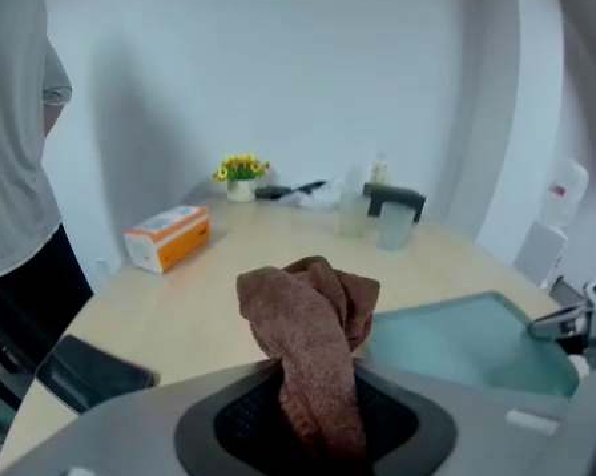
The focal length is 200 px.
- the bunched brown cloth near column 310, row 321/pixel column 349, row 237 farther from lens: pixel column 349, row 237
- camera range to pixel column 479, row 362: 6.9 inches
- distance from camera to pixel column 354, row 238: 19.9 inches
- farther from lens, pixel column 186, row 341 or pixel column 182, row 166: pixel column 182, row 166
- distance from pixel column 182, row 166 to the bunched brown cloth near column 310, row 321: 37.9 inches
